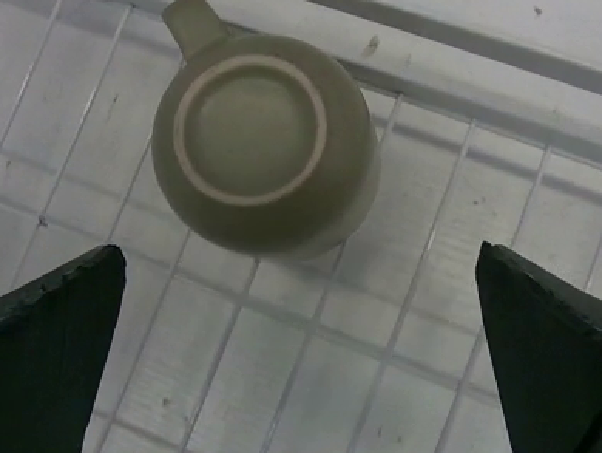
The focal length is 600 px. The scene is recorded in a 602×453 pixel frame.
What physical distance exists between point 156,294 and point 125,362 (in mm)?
31

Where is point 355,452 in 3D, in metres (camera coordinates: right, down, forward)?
(0.022, 0.089, 0.241)

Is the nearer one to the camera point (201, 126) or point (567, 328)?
point (567, 328)

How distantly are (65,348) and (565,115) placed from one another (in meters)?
0.203

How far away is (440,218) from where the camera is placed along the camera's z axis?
0.241 m

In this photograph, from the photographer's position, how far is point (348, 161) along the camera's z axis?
0.505 feet

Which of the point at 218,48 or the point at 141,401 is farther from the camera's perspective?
the point at 141,401

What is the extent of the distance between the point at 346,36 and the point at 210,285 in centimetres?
12.0

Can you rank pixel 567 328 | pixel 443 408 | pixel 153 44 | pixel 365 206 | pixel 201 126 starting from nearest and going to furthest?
pixel 567 328 < pixel 201 126 < pixel 365 206 < pixel 443 408 < pixel 153 44

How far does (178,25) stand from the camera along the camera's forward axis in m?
0.168

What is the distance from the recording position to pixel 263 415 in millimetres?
247

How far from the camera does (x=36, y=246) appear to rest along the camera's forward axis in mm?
266

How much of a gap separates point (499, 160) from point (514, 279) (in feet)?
0.459

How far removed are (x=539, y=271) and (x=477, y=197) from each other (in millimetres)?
128

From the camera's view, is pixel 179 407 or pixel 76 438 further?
pixel 179 407

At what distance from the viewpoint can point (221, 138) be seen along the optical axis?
0.154 meters

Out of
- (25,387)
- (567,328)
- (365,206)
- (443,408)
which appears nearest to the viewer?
(567,328)

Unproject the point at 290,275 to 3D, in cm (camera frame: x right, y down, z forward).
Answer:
(-0.4, 2.0, 24.9)

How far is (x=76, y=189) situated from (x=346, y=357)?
0.136 m

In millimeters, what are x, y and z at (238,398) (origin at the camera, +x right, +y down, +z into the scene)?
(-25, 69, 248)

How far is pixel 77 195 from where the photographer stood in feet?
0.869

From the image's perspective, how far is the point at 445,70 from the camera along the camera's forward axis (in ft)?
0.808

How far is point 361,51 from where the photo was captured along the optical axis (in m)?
0.252
